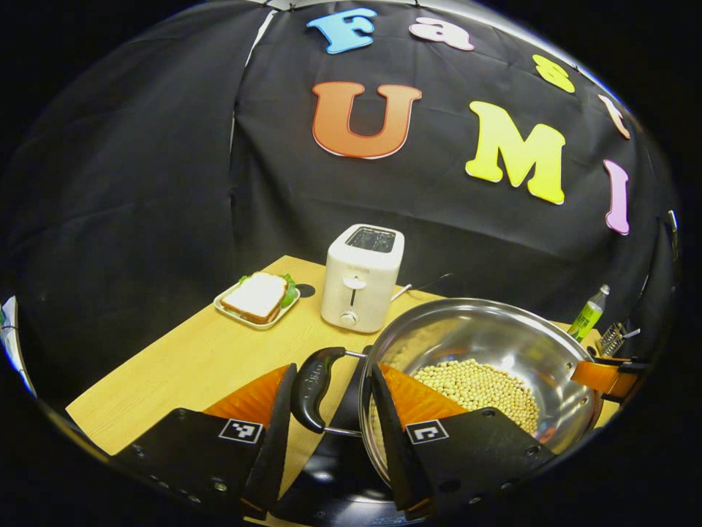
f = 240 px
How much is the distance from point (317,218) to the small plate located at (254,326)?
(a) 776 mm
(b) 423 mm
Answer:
(b) 423 mm
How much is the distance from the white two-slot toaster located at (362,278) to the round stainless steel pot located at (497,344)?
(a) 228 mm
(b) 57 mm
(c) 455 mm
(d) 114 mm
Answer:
(a) 228 mm
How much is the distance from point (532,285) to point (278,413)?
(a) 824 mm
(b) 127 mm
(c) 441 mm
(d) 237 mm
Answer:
(a) 824 mm
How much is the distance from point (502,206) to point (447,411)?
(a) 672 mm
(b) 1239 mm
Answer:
(a) 672 mm
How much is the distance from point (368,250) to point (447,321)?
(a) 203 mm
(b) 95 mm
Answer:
(a) 203 mm
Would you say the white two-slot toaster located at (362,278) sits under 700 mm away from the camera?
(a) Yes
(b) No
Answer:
(a) Yes
